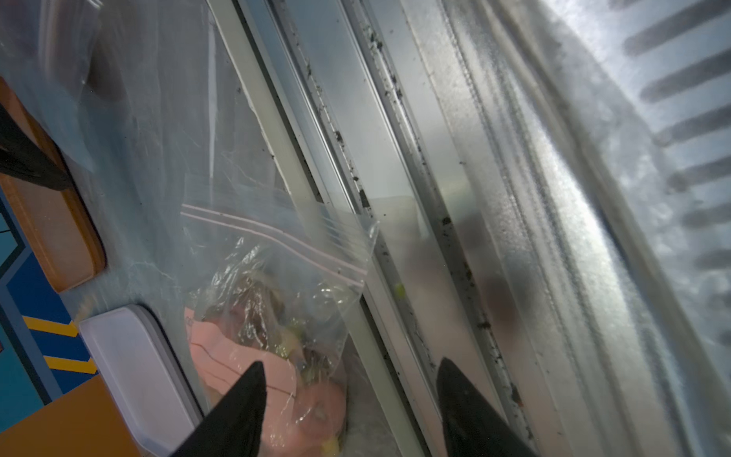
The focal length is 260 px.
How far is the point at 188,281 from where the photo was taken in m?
0.213

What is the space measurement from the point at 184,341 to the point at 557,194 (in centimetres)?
31.1

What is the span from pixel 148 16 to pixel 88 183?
0.208 metres

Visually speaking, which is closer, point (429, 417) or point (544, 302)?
point (544, 302)

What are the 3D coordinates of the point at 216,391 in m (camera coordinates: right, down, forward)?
(-0.087, 0.089, 0.150)

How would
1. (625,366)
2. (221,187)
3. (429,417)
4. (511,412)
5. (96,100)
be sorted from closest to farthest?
(625,366) < (511,412) < (429,417) < (221,187) < (96,100)

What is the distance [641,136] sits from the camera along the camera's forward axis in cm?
7.1

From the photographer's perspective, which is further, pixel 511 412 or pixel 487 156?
pixel 511 412

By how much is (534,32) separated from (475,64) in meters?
0.016

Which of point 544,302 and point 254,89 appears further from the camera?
point 254,89

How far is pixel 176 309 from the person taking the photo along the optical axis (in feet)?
0.788

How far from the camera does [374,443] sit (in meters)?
0.158

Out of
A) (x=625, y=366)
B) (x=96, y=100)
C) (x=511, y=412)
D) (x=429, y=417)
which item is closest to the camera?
(x=625, y=366)

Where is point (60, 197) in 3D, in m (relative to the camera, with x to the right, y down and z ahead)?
(-0.378, -0.035, 0.307)

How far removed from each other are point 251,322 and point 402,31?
0.142 metres

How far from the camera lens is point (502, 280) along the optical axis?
3.85 inches

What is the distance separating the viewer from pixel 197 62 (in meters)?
0.137

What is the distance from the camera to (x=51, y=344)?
49.6cm

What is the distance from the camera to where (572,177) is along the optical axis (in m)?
0.080

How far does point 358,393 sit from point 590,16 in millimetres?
173

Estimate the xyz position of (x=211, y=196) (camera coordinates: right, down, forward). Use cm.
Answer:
(-9.9, -1.9, 16.4)

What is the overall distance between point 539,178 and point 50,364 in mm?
830

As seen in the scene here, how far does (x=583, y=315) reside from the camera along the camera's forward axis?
0.089 metres
